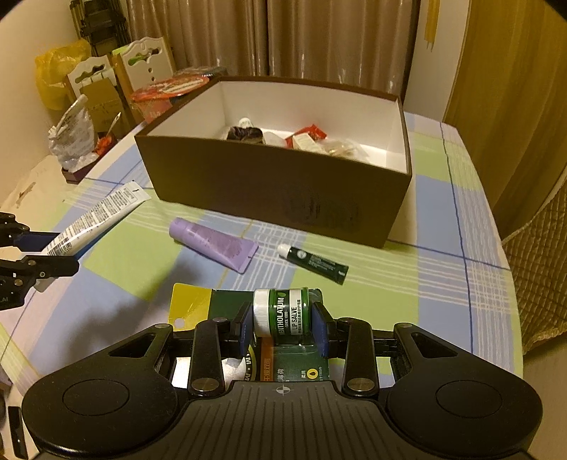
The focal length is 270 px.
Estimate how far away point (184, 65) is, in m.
1.380
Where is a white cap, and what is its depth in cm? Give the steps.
Position in the image: (260, 294)
Edges: (261, 289), (262, 336)
Apparent span = √((262 − 261)² + (336 − 289)²) = 47 px
True span ≈ 2.6 cm
Depth = focal length × true span / apparent span = 270 × 2.6 / 47 = 14.9 cm
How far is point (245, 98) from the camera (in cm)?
45.5
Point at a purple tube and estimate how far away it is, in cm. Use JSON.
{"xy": [231, 251], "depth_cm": 30.3}
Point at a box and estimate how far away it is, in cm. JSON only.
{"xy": [341, 198], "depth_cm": 27.5}
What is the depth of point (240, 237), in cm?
33.1
